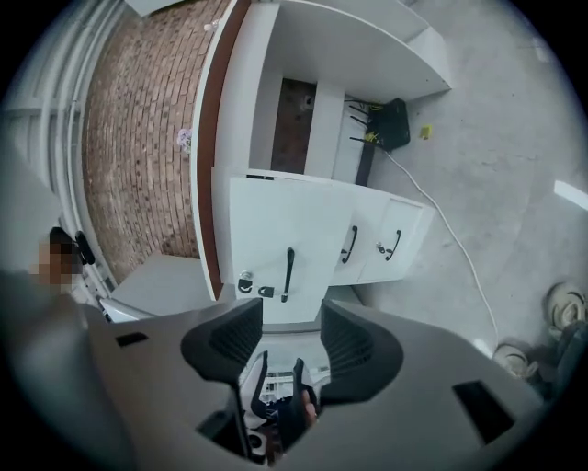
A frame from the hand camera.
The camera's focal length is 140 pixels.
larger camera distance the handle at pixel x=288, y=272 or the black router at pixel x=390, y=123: black router
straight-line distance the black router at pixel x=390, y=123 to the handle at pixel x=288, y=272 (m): 0.848
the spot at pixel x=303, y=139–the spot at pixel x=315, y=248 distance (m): 0.708
